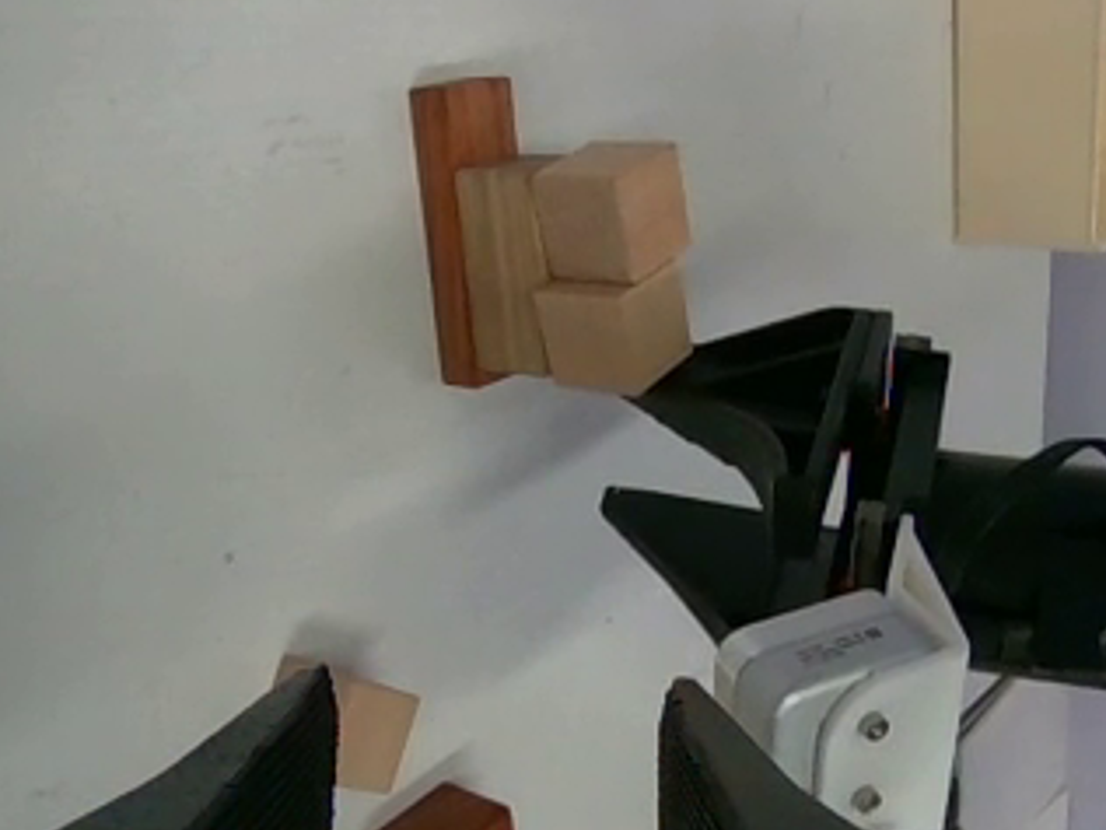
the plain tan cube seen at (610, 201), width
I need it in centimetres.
Around 4.1 cm.
